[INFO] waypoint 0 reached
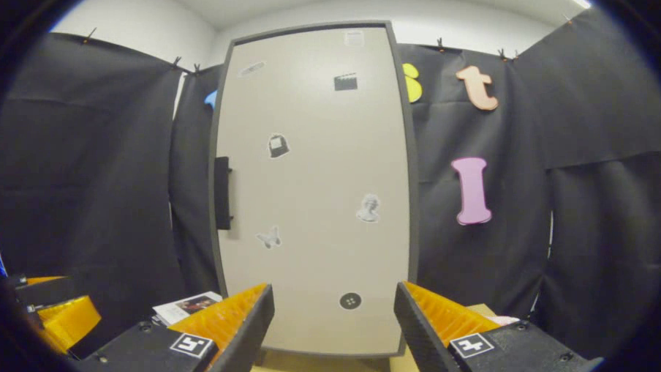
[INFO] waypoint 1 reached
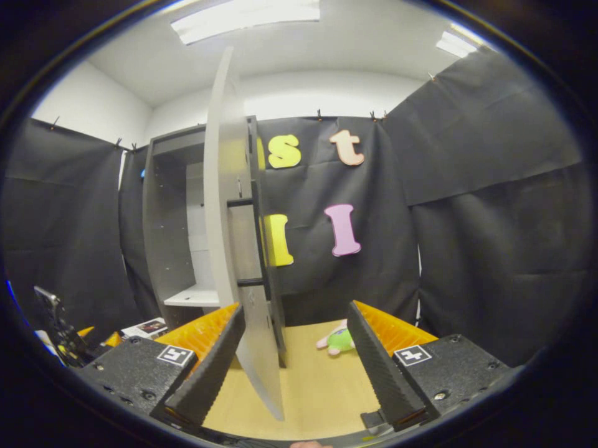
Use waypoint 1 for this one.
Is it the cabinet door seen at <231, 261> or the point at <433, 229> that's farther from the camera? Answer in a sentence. Comparing how far the cabinet door seen at <231, 261> and the point at <433, 229> are from the camera, the farther is the point at <433, 229>.
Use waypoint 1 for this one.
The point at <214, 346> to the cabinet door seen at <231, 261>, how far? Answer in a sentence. The distance from the point at <214, 346> to the cabinet door seen at <231, 261> is 112 millimeters.
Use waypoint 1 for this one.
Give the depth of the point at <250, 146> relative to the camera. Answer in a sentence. The photo places the point at <250, 146> at a depth of 537 millimeters.
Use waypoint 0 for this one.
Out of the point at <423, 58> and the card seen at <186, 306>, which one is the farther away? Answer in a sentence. Of the point at <423, 58> and the card seen at <186, 306>, the one farther from the camera is the point at <423, 58>.
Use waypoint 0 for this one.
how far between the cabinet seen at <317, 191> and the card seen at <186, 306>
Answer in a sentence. From the cabinet seen at <317, 191> to the card seen at <186, 306> it is 626 millimeters.
